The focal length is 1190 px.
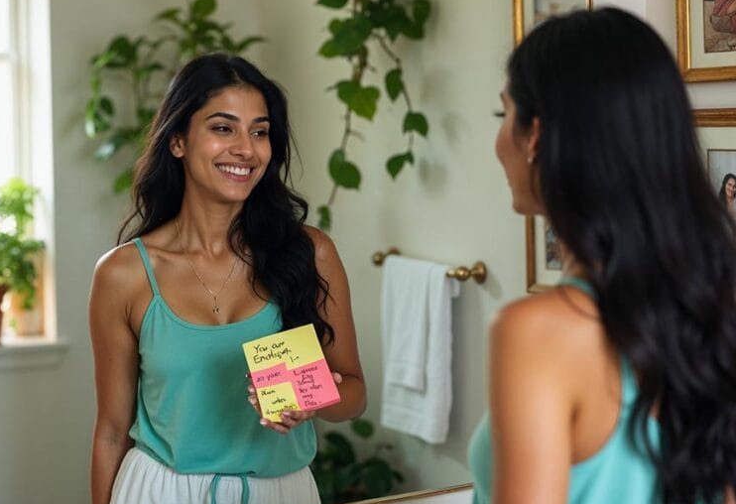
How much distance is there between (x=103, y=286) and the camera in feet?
5.06

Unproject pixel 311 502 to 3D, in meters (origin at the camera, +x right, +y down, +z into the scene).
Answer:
(-0.08, 0.36, 1.69)

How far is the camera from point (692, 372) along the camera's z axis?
1.02 metres

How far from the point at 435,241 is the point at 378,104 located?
239 mm

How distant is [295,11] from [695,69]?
2.04ft

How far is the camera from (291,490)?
5.50ft

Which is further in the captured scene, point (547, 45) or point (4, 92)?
point (4, 92)

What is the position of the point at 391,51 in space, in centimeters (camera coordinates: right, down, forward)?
(4, -31, 184)

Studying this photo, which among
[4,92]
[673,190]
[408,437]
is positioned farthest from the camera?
[408,437]

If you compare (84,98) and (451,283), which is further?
(451,283)

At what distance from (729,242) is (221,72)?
0.77 metres

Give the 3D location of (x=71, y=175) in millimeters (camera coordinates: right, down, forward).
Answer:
(-378, -98, 1507)

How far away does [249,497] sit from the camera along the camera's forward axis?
1640 mm

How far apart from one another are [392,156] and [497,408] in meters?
0.91

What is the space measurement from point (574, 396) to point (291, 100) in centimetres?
79

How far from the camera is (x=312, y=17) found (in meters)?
1.70

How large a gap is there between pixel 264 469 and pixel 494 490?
0.72m

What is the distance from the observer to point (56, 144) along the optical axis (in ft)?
4.92

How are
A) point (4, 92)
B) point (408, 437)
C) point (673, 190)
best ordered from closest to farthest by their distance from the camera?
point (673, 190)
point (4, 92)
point (408, 437)

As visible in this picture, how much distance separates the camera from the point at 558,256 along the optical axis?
1910 millimetres

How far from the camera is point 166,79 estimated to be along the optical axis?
61.2 inches

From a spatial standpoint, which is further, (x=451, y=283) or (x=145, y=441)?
(x=451, y=283)

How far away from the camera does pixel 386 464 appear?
180cm
